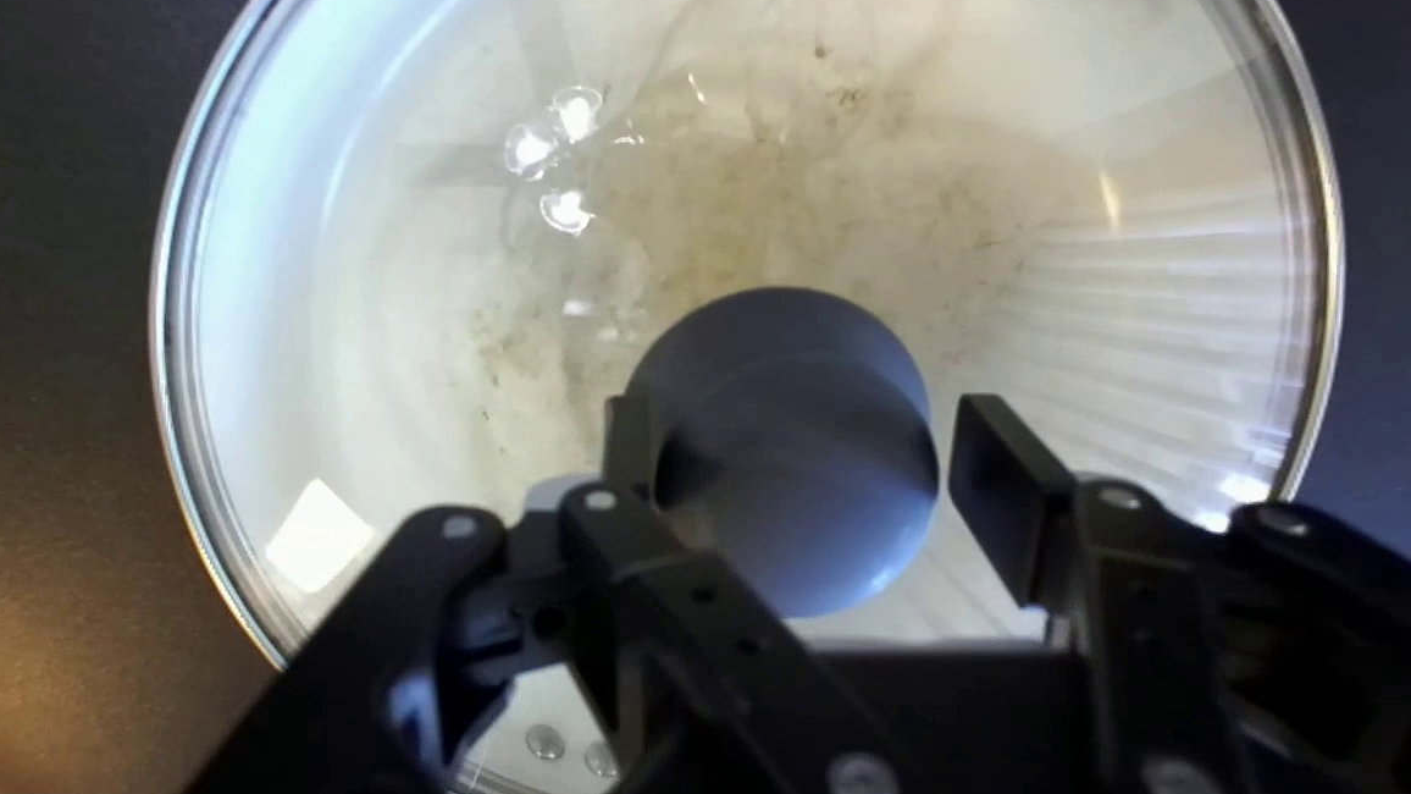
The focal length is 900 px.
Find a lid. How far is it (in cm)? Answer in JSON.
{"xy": [549, 128], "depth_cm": 26.1}
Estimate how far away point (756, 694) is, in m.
0.08
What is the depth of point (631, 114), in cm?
26.1
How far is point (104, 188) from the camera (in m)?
0.26
